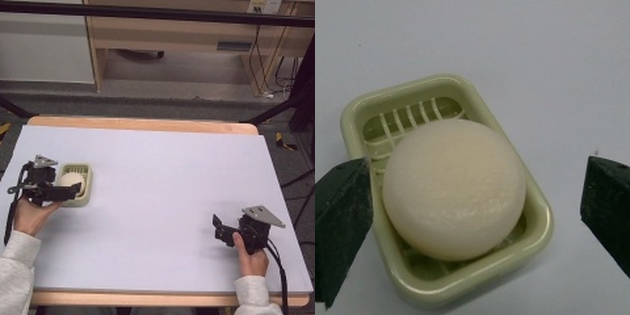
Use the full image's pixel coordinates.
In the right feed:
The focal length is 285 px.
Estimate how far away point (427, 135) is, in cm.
14.2
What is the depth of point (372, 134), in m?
0.178
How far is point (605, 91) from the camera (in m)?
0.231
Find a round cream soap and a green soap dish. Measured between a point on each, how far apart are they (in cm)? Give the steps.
Round cream soap: at (454, 188), depth ≈ 12.6 cm
Green soap dish: at (537, 222), depth ≈ 13.9 cm
Offset in the image plane ≈ 4.5 cm
Depth offset = 13.9 − 12.6 = 1.3 cm
Straight-line distance = √(offset in the image plane² + depth offset²) = √(4.5² + 1.3²) = 4.7 cm
